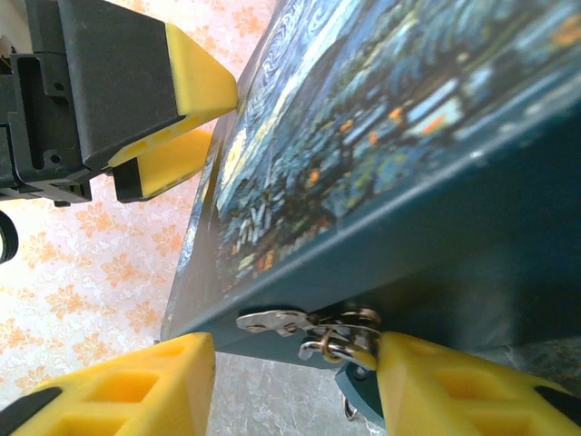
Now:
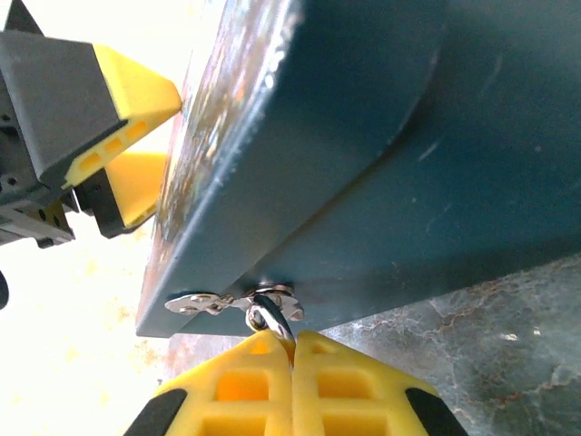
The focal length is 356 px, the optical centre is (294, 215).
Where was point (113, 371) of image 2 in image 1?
[113, 326]
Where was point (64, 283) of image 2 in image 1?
[74, 234]
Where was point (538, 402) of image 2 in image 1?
out of view
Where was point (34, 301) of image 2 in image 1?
[44, 247]
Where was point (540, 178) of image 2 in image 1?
out of view
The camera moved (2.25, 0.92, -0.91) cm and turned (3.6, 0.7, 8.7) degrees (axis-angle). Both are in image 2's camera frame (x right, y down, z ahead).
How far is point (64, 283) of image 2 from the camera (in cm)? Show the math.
Match in image 1: (74, 234)
Lens distortion: small
Corrected for the turn = (74, 234) rotated by (-3.6, -0.7, -8.7) degrees = (73, 291)
Disparity in x = 73 - 64 = 9 px, too small to triangulate
Depth ≈ 57.5 cm
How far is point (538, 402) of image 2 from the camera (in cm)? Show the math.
Match in image 1: out of view, so can't triangulate
Depth ≈ 7.3 cm
